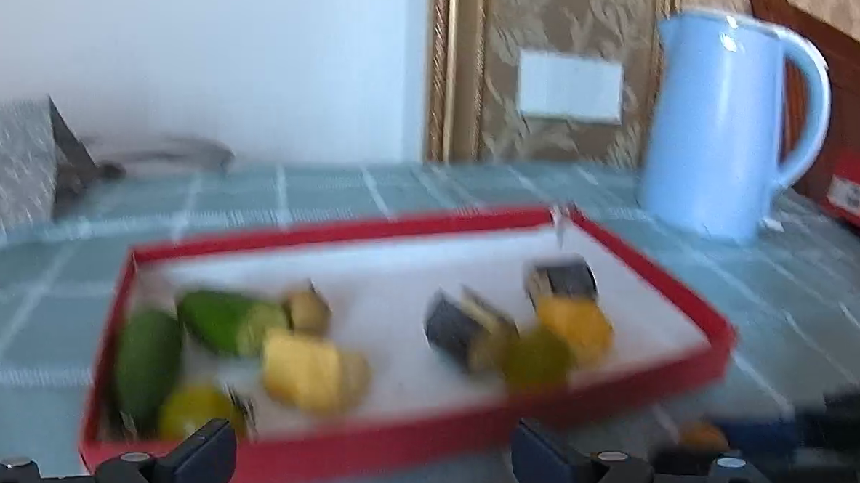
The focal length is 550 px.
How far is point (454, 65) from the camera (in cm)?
65.3
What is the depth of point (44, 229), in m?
0.428
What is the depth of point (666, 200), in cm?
50.5
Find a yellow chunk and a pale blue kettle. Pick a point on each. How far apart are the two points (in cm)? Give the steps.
Yellow chunk: at (310, 375), depth ≈ 23.0 cm
Pale blue kettle: at (714, 168), depth ≈ 46.1 cm
Offset in the image plane ≈ 40.3 cm
Depth offset = 46.1 - 23.0 = 23.1 cm
Straight-line distance = sqrt(offset in the image plane^2 + depth offset^2) = sqrt(40.3^2 + 23.1^2) = 46.5 cm
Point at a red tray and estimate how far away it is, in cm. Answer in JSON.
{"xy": [371, 441], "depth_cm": 19.2}
